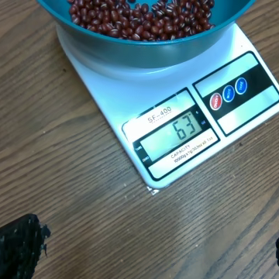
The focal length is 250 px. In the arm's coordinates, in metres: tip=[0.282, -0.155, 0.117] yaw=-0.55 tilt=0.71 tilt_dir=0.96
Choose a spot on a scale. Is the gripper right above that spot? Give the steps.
Scale: at (243, 93)
Going straight down, the gripper lands at: (156, 216)
Offset right in the image: about 0.075 m
Offset up in the image: about 0.108 m
Image right, in the arm's axes = (cos(yaw), sin(yaw)) = (cos(-0.55), sin(-0.55)) = (0.853, -0.523)
Image up, in the arm's axes = (-sin(yaw), cos(yaw)) = (0.523, 0.853)
Move = offset right * image right + offset up * image up = 0.075 * (0.853, -0.523) + 0.108 * (0.523, 0.853) = (0.120, 0.053) m
Goal = tip + move = (0.282, -0.155) + (0.120, 0.053) = (0.402, -0.102) m
Distance to move = sqrt(0.120^2 + 0.053^2) = 0.131 m
Lined up (within 0.02 m)? 0.131 >= 0.02, so no
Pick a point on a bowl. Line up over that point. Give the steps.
Bowl: at (143, 53)
Going straight down, the gripper lands at: (156, 216)
Offset right in the image: about -0.013 m
Offset up in the image: about 0.098 m
Image right, in the arm's axes = (cos(yaw), sin(yaw)) = (cos(-0.55), sin(-0.55)) = (0.853, -0.523)
Image up, in the arm's axes = (-sin(yaw), cos(yaw)) = (0.523, 0.853)
Move = offset right * image right + offset up * image up = -0.013 * (0.853, -0.523) + 0.098 * (0.523, 0.853) = (0.040, 0.090) m
Goal = tip + move = (0.282, -0.155) + (0.040, 0.090) = (0.322, -0.065) m
Distance to move = sqrt(0.040^2 + 0.090^2) = 0.098 m
Lined up before the move (within 0.02 m)? 0.098 >= 0.02, so no
